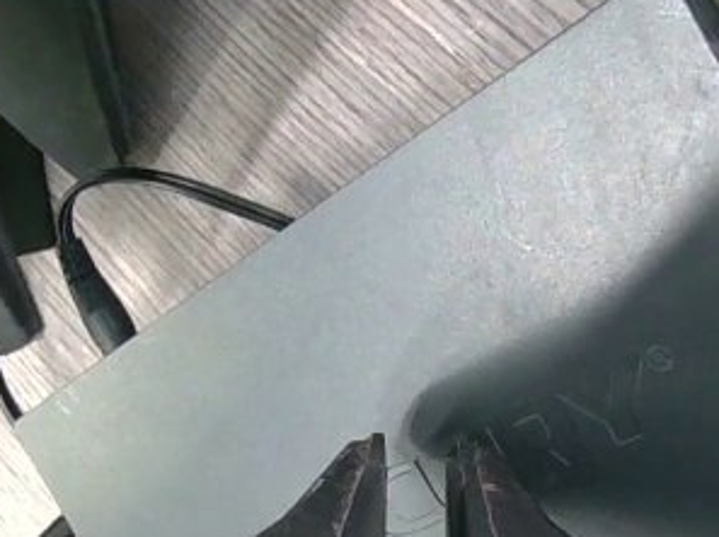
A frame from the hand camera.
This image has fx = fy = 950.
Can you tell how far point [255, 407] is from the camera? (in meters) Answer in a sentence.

The camera is 0.169 m from point [255, 407].

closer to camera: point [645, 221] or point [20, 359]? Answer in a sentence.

That would be point [645, 221].

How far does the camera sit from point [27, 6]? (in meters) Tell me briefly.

0.186 m, roughly.

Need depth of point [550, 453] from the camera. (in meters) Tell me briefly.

Maybe 0.141 m.

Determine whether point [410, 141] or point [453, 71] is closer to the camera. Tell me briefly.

Looks like point [410, 141].

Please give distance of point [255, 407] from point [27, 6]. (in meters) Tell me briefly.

Approximately 0.086 m.

